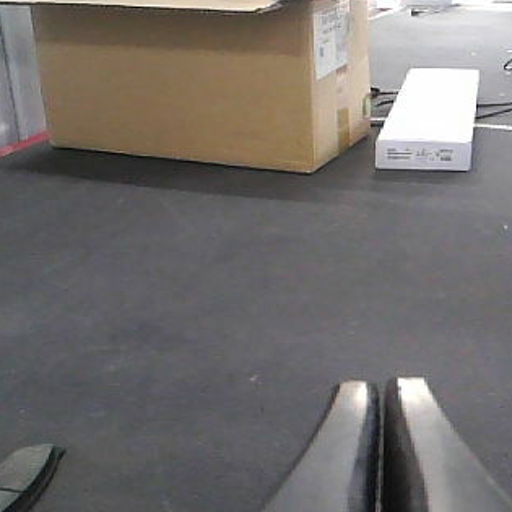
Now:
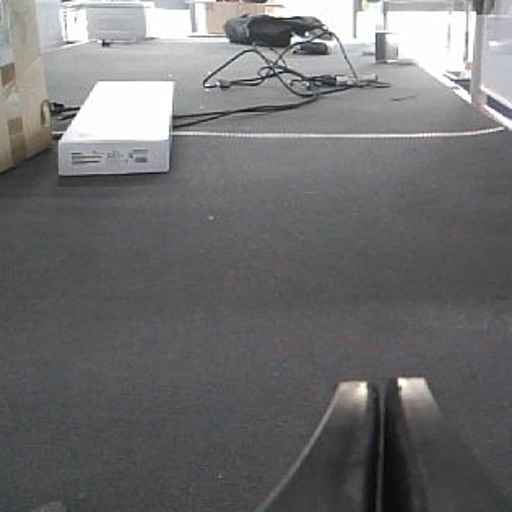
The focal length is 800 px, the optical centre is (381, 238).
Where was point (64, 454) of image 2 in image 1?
hidden
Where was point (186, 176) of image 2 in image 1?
[485, 176]
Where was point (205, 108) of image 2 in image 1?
[505, 95]
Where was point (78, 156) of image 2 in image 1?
[393, 152]
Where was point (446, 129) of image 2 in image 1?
out of view
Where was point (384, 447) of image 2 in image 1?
on the gripper
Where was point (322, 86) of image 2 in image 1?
out of view
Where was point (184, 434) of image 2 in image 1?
[477, 458]
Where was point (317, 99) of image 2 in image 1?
out of view
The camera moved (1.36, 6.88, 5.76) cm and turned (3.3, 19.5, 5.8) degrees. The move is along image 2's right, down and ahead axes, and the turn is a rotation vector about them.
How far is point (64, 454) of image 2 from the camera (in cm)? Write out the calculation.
Same point in image 1: hidden, so can't triangulate
Estimated depth ≈ 46.4 cm
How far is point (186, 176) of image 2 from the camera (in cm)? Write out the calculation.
Same point in image 1: (485, 176)
Lens distortion: small
Without the rotation = (485, 176) rotated by (-3.3, -19.5, -5.8) degrees = (205, 226)
Shift in y = 226 - 176 = 50 px
Pixels from centre = 226 - 238 = -12 px
Depth = (focal length × move down - pixels from centre × move ahead) / shift = (800 × 6.88 - (-12) × 5.76) / 50 = (5504 - (-69.12)) / 50 = 5573.12 / 50 = 111.5 cm
